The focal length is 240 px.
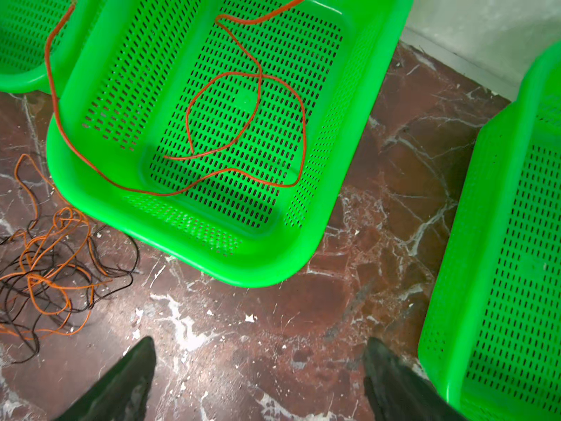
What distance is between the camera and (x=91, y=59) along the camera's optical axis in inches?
8.13

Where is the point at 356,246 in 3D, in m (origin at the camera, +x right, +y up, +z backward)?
(0.092, -0.042, -0.305)

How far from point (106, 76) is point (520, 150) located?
1.250 feet

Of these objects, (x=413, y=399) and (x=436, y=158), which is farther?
(x=436, y=158)

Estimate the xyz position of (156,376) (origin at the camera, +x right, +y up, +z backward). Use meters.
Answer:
(-0.152, -0.190, -0.274)

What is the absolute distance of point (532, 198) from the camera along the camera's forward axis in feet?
1.043

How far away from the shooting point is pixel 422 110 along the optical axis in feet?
1.073

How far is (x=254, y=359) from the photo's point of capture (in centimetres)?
28.4

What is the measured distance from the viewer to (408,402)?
0.070 metres

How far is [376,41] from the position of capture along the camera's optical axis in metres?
0.233

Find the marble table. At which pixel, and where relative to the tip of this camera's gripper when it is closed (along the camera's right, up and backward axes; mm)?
(292, 309), offset (24, -63, -199)

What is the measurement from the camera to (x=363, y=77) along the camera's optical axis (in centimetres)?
22.9

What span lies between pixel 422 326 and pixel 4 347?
1.707 ft

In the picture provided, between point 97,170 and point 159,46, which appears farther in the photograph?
point 159,46

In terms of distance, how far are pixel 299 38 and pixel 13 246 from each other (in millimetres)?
456

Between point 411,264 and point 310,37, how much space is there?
11.88 inches

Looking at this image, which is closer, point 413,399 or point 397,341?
point 413,399

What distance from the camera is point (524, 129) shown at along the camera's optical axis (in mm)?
222
